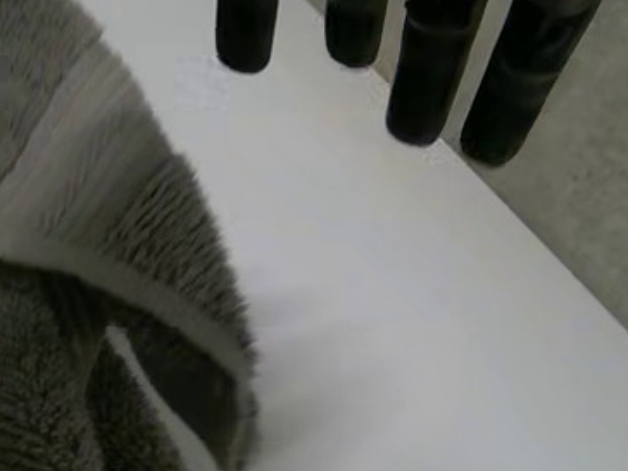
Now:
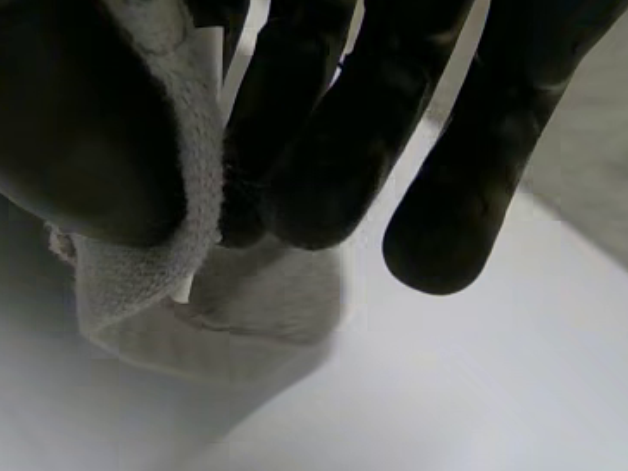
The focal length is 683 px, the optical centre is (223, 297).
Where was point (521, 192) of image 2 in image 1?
[560, 262]
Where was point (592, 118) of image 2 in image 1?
out of view
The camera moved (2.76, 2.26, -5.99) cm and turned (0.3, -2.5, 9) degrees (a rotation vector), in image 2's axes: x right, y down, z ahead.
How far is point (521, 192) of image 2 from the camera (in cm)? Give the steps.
Same point in image 1: (560, 262)
Lens distortion: small
Corrected for the turn = (560, 262) rotated by (-0.3, 2.5, -9) degrees = (588, 209)
Shift in x = 588 − 521 = 67 px
Pixels from centre = 588 − 223 = 365 px
Depth = (focal length × move right − pixels from centre × move ahead) / shift = (683 × 2.76 − 365 × (-5.99)) / 67 = (1885.08 − (-2186.35)) / 67 = 4071.43 / 67 = 60.8 cm
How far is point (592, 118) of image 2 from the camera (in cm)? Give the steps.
Same point in image 1: out of view, so can't triangulate
Depth ≈ 57.9 cm
